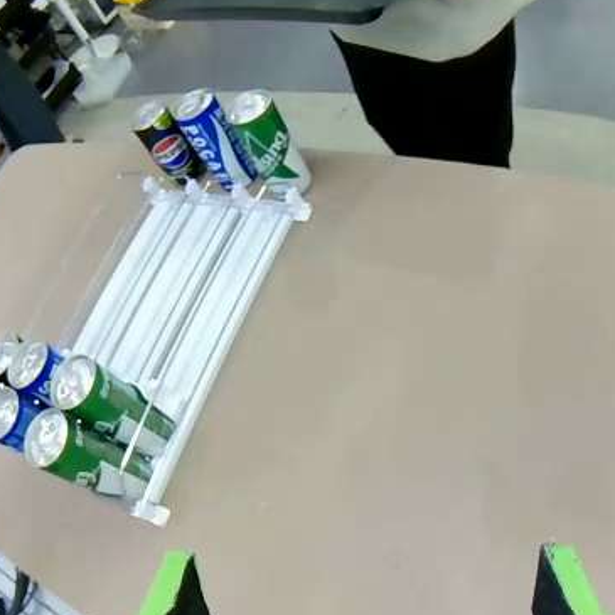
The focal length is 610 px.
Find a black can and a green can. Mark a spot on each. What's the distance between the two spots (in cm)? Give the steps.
Black can: pixel (155, 127), depth ≈ 65.4 cm
Green can: pixel (256, 122), depth ≈ 58.5 cm
Gap across the image ≈ 14.4 cm
Depth gap = 65.4 - 58.5 = 6.9 cm
Total distance = √(gap across the image² + depth gap²) = √(14.4² + 6.9²) = 16.0 cm
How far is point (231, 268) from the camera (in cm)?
65.8
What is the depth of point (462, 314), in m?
0.569
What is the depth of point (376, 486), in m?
0.520
